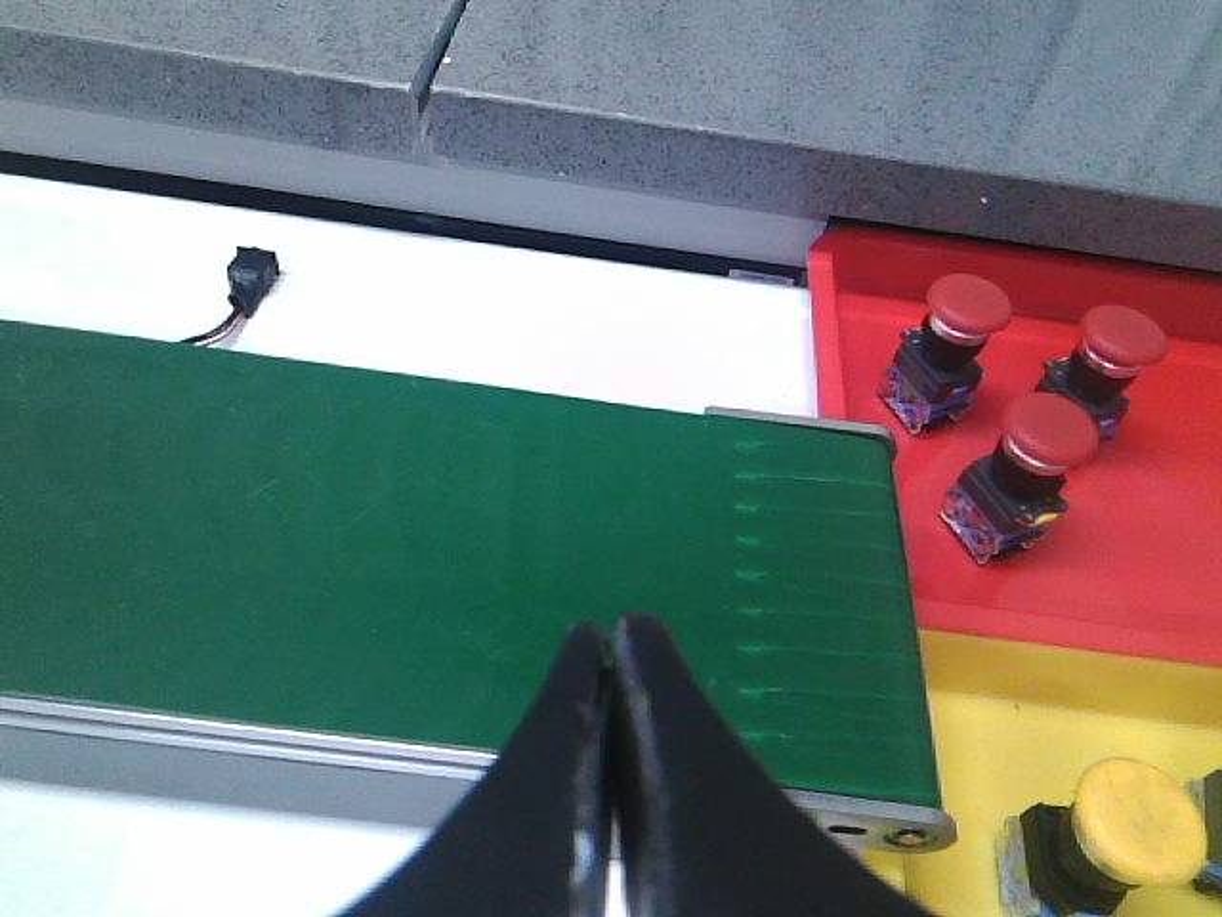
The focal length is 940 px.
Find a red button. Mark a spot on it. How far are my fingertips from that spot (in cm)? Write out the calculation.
Where the fingertips would meet: pixel (629, 694), depth: about 11.7 cm
Red button: pixel (1051, 434), depth: about 37.7 cm
Forward = object depth - fingertip depth = 37.7 - 11.7 = 26.0 cm
Right of the fingertips: about 17.4 cm
Down from the fingertips: about -3.3 cm
Total distance = sqrt(forward^2 + right^2 + down^2) = sqrt(26.0^2 + 17.4^2 + (-3.3)^2) = 31.5 cm
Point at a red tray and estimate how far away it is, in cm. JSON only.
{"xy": [1121, 577], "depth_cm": 42.7}
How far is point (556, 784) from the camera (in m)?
0.077
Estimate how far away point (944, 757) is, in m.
0.366
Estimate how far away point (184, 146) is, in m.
0.520
